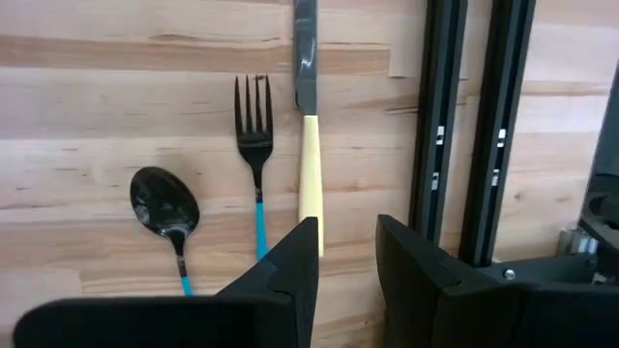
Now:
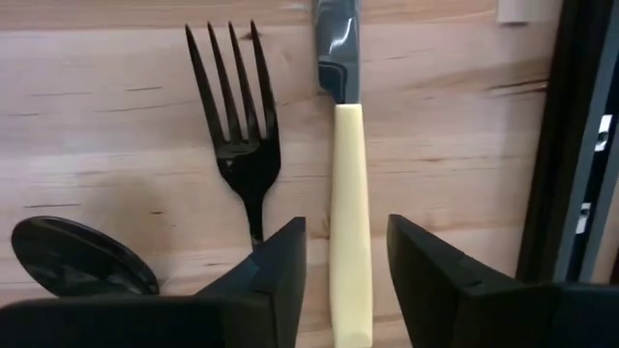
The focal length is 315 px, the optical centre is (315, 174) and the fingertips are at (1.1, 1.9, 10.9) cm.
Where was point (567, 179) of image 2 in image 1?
[425, 160]
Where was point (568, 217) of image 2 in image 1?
[426, 181]
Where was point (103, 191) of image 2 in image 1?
[170, 159]
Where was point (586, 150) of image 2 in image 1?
[432, 144]
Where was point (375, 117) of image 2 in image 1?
[325, 123]
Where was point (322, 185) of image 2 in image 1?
[294, 160]
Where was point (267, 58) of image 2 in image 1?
[269, 90]
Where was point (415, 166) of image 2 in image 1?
[348, 151]
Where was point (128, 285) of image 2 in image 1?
[183, 214]
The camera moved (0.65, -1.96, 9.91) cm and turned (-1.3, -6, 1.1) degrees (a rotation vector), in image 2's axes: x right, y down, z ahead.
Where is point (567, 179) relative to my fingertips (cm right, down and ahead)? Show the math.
Match in image 1: (425, 160)
Lens distortion: small
With the camera's turn undone = (425, 160) rotated by (1.3, 6, -1.1) degrees = (463, 150)
Disparity in x = 463 - 567 = -104 px
Pixels from centre = 463 - 315 = 148 px
Depth = (focal length * move right - pixels from centre * move ahead) / disparity = (315 * 0.65 - 148 * 9.91) / (-104) = (204.75 - 1466.68) / (-104) = -1261.93 / (-104) = 12.1 cm
Right of the camera = (x - centre x) * depth / focal length = (567 - 315) * 12.1 / 315 = 9.7 cm
Down from the camera = (y - centre y) * depth / focal length = (179 - 174) * 12.1 / 315 = 0.2 cm
Offset = (right, down, depth) - fingertips = (9.7, 0.2, 12.1) - (1.1, 1.9, 10.9) = (8.6, -1.7, 1.2) cm
Between the fingers? no
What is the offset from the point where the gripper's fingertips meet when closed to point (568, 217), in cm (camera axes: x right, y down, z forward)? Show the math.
Match in image 1: (426, 181)
Lens distortion: small
With the camera's turn undone = (426, 181) rotated by (1.3, 6, -1.1) degrees = (465, 171)
Disparity in x = 465 - 568 = -103 px
Pixels from centre = 465 - 315 = 150 px
Depth = (focal length * move right - pixels from centre * move ahead) / disparity = (315 * 0.65 - 150 * 9.91) / (-103) = (204.75 - 1486.5) / (-103) = -1281.75 / (-103) = 12.4 cm
Right of the camera = (x - centre x) * depth / focal length = (568 - 315) * 12.4 / 315 = 10.0 cm
Down from the camera = (y - centre y) * depth / focal length = (217 - 174) * 12.4 / 315 = 1.7 cm
Offset = (right, down, depth) - fingertips = (10.0, 1.7, 12.4) - (1.1, 1.9, 10.9) = (8.9, -0.2, 1.5) cm
Between the fingers? no
